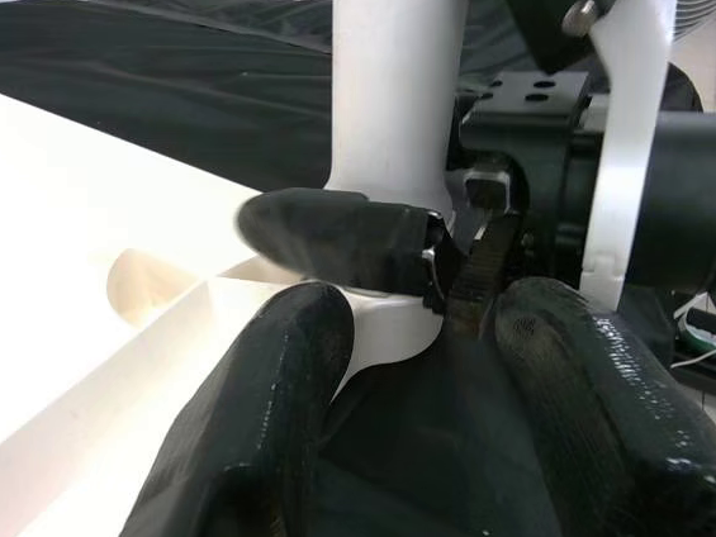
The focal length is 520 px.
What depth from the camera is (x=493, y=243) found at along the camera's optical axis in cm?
11.9

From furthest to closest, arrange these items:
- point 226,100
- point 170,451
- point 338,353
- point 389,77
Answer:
point 226,100 → point 389,77 → point 338,353 → point 170,451

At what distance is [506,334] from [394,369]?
110mm

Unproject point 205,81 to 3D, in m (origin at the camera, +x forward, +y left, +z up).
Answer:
(0.412, 0.120, 0.148)

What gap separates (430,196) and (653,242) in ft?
0.209

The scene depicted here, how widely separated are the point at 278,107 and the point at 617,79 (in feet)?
1.003

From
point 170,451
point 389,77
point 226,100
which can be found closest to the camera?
point 170,451

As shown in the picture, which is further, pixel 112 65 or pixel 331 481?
pixel 112 65

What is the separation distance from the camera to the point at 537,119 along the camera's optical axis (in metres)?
0.117

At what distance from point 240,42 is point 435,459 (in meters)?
0.439

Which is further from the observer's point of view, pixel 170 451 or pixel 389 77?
pixel 389 77

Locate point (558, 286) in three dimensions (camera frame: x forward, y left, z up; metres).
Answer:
(0.085, -0.033, -0.003)

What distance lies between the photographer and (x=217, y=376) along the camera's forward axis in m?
0.068

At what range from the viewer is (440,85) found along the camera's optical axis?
0.146 metres

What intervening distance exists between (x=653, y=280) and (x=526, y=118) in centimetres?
4.9

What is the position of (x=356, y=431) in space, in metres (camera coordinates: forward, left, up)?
(0.179, 0.000, -0.056)

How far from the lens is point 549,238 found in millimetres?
122

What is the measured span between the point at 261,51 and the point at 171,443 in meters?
0.461

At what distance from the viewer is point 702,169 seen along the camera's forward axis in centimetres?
10.9

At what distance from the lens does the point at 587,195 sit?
4.56 inches

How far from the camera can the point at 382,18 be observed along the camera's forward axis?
14.0 centimetres

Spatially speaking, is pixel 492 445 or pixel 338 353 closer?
pixel 338 353

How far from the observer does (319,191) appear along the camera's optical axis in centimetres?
14.1
